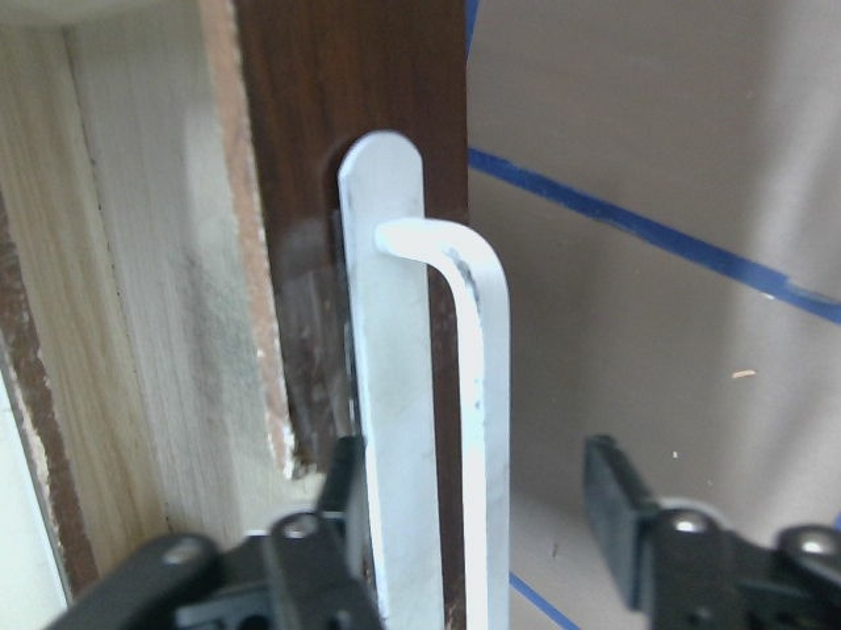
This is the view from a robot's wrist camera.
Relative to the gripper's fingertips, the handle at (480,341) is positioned 0.0 in right, 1.3 in up and 0.2 in back.
